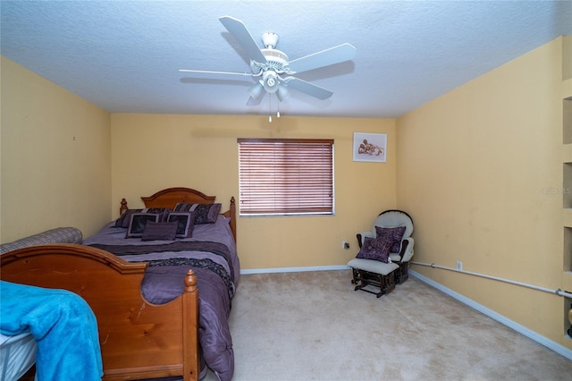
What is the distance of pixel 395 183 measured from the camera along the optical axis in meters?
4.26

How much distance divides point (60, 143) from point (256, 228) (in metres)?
2.52

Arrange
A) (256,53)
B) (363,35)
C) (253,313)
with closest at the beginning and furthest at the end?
(256,53) < (363,35) < (253,313)

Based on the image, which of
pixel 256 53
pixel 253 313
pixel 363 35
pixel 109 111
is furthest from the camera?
pixel 109 111

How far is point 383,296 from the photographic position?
3.08 m

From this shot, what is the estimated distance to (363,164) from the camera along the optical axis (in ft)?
13.7

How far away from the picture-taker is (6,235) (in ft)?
6.95

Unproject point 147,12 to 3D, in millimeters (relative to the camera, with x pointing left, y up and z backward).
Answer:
(843, 1089, -1591)

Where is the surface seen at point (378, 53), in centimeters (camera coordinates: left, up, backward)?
(-75, 111, -210)

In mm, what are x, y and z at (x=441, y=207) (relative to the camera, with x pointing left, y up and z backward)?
(-1927, -204, -3219)

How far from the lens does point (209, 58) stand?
7.09 ft

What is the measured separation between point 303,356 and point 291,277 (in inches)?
68.9

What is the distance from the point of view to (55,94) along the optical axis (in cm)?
266

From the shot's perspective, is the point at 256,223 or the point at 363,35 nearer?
the point at 363,35

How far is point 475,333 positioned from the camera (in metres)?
2.27

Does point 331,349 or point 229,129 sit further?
point 229,129

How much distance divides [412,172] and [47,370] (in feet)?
13.3

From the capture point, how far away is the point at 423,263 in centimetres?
357

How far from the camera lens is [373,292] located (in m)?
3.17

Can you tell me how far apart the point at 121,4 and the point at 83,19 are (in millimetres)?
338

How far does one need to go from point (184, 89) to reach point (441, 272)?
373cm

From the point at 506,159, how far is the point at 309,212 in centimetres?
247

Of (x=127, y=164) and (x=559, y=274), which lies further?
(x=127, y=164)
